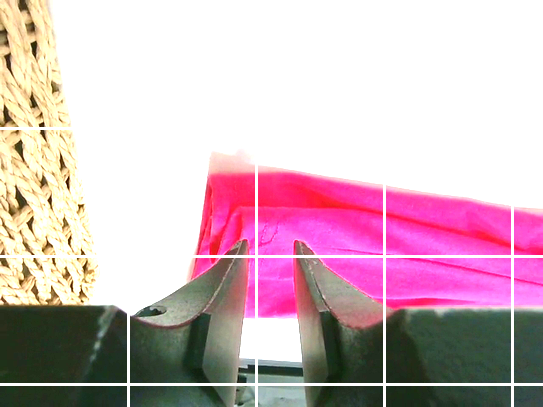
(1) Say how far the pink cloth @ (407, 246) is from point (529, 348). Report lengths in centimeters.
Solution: Around 18.2cm
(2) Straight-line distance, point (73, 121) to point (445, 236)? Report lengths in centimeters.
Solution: Around 21.4cm
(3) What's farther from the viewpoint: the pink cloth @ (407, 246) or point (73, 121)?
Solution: The pink cloth @ (407, 246)
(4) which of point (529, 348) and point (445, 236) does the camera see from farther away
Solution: Point (445, 236)
